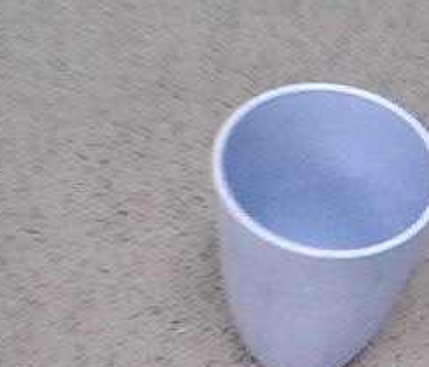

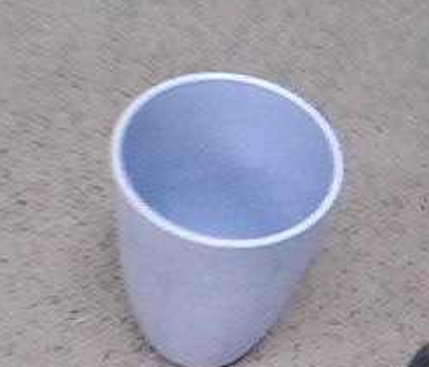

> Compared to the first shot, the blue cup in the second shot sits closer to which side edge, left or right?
left
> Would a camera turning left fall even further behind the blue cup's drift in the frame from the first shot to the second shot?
no
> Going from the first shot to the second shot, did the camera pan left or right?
right
